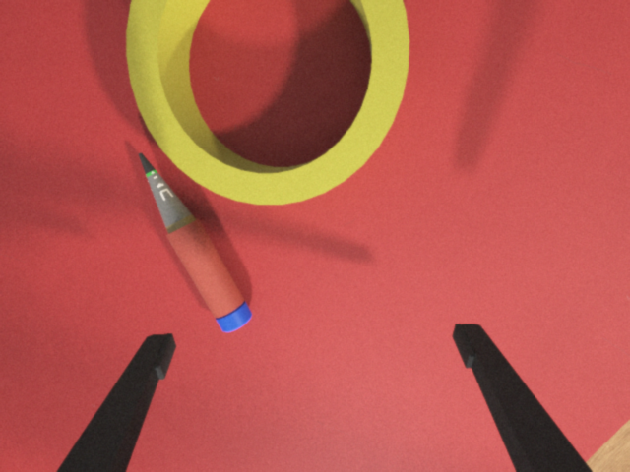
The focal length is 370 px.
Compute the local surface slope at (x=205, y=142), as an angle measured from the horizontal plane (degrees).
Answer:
90
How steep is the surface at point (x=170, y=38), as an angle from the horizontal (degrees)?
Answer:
90
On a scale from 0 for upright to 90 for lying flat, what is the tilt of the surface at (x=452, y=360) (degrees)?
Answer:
90
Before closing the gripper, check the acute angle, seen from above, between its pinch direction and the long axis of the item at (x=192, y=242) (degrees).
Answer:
65
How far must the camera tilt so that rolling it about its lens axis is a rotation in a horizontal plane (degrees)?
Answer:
18
